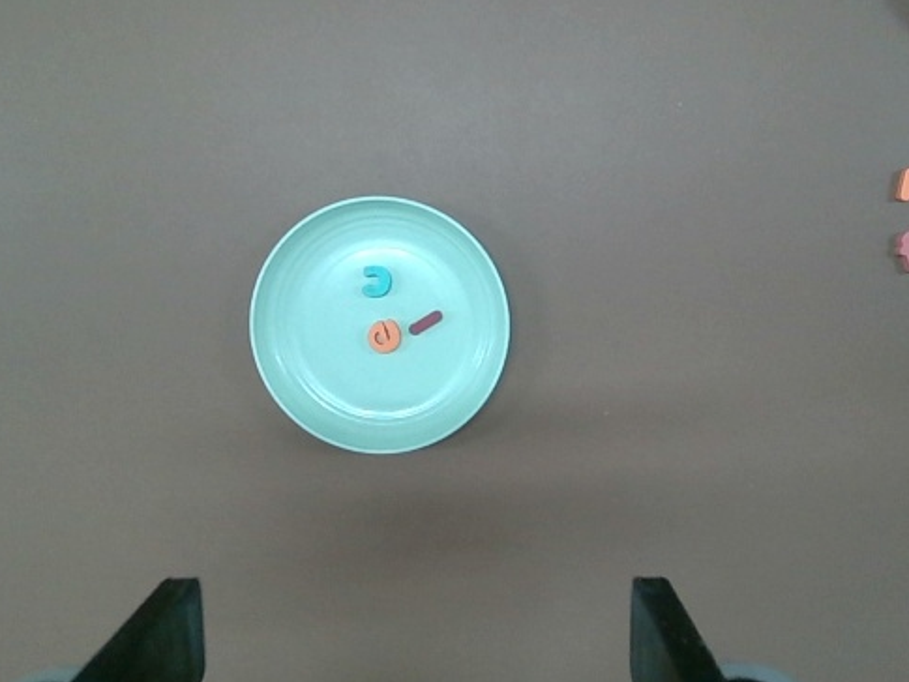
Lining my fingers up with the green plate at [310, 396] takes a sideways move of 112 millimetres left.
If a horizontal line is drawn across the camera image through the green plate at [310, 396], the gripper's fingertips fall below it.
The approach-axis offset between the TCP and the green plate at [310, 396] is 403 millimetres.
